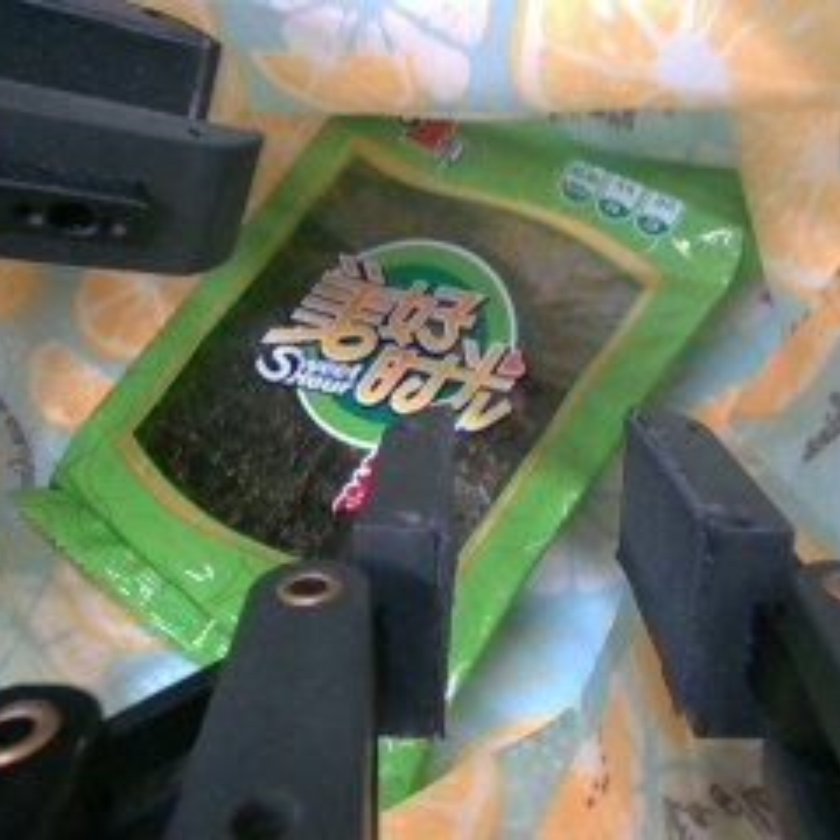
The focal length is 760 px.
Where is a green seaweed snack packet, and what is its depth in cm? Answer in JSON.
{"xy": [484, 271], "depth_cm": 16.9}
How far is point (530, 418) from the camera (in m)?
0.154
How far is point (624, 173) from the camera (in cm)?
16.6
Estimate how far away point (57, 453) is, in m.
0.192
